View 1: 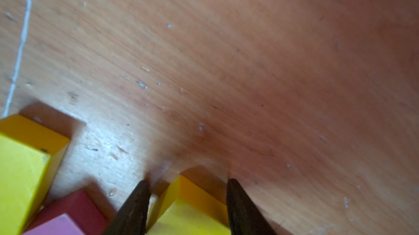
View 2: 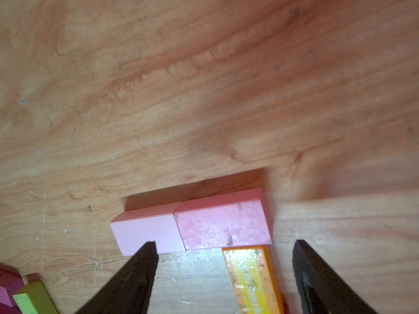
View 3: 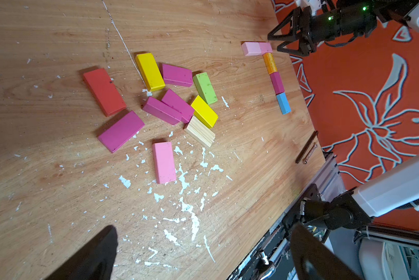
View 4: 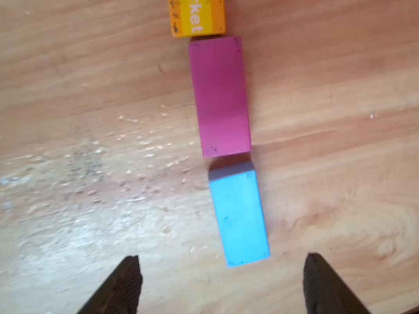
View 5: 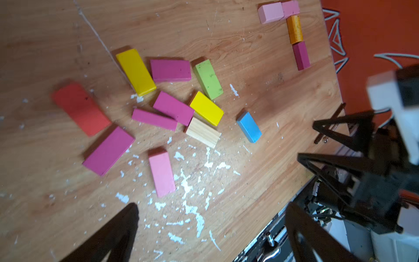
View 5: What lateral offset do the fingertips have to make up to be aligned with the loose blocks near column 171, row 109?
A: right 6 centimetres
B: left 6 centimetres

B: left 6 centimetres

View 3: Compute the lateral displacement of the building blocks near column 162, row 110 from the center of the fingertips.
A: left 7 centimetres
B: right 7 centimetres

A: left 7 centimetres

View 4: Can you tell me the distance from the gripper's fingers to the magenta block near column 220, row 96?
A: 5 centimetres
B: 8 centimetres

B: 8 centimetres

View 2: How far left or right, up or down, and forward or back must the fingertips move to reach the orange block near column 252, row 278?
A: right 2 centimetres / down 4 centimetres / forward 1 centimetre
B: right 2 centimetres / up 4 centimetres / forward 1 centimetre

A: right 2 centimetres / down 4 centimetres / forward 1 centimetre

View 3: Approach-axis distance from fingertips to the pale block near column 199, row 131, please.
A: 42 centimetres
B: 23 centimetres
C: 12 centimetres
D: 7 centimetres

B: 23 centimetres

